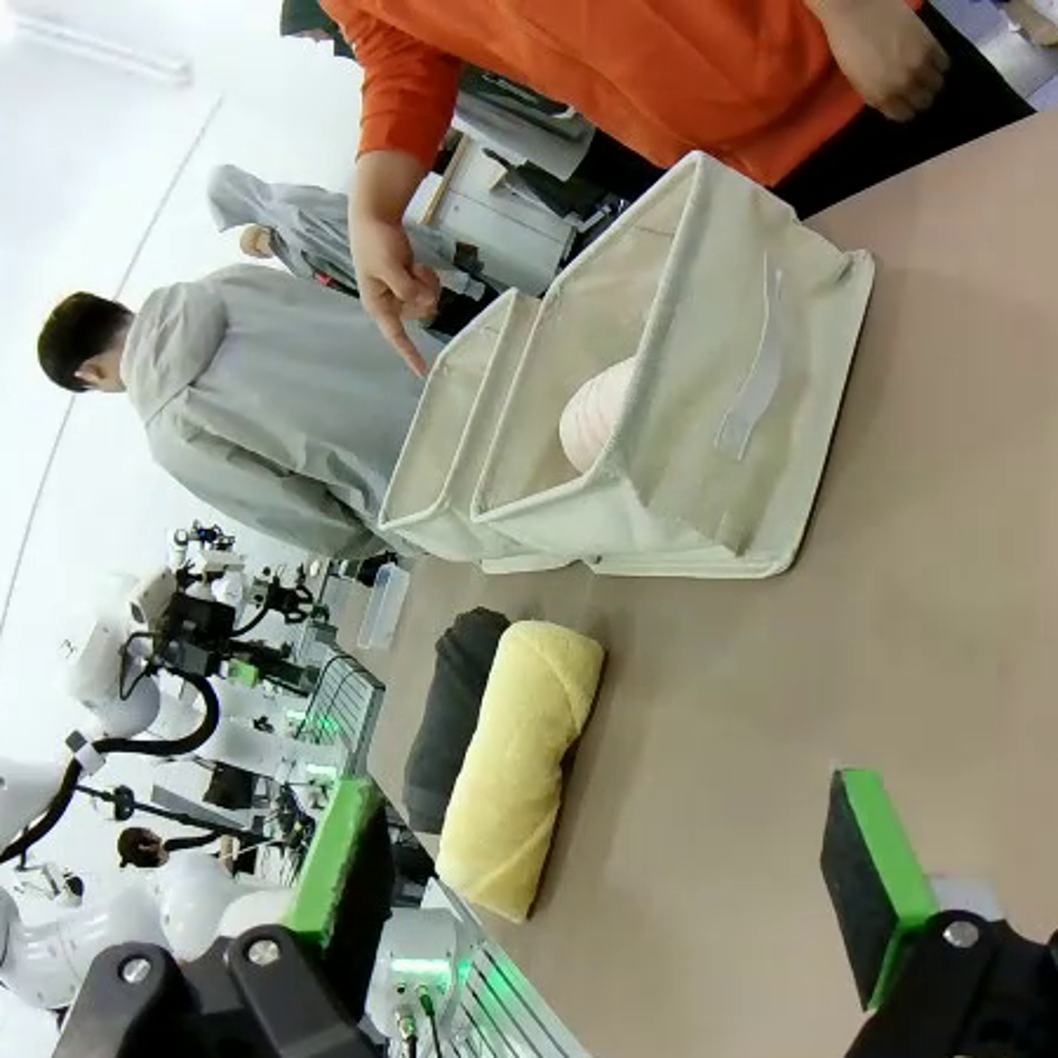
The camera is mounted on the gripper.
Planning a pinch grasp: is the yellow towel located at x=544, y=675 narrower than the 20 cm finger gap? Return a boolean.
True
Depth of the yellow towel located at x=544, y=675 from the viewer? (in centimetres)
I'd estimate 60.7 cm.
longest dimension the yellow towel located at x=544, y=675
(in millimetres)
That's around 212 mm.
